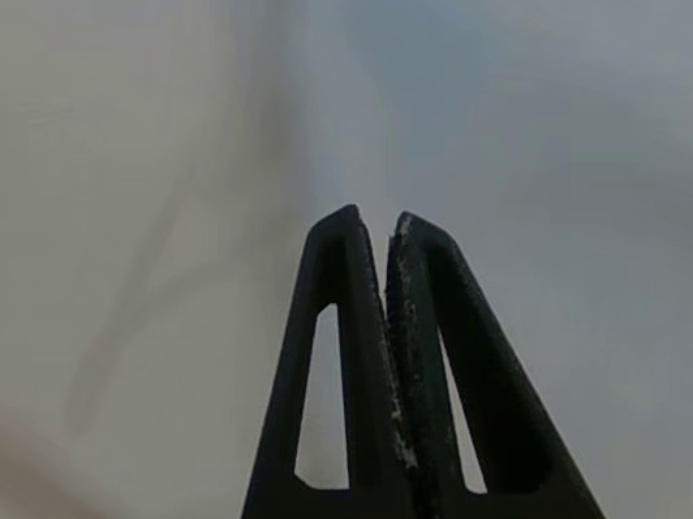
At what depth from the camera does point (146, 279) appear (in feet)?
1.04

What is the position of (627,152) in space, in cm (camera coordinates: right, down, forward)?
(10.0, -3.8, 30.6)

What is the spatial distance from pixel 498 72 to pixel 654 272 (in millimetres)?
91

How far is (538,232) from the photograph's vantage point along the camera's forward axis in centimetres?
31.0

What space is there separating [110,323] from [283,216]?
0.256 ft

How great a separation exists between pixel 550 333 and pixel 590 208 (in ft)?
0.16

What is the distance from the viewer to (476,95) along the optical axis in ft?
1.02

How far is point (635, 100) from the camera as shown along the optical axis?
306mm

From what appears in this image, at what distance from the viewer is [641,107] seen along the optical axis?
1.003 feet

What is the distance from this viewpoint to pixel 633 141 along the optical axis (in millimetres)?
306

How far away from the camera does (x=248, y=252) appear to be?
316 millimetres

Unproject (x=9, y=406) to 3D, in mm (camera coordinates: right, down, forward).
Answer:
(-133, 58, 328)

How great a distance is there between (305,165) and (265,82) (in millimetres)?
34

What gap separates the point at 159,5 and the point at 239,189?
0.232 ft

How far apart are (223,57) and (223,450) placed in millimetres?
150

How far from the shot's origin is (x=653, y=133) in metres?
0.30

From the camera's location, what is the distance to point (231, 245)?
31.5 centimetres

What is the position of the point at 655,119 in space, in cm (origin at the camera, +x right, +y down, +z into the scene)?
(11.0, -5.0, 30.5)
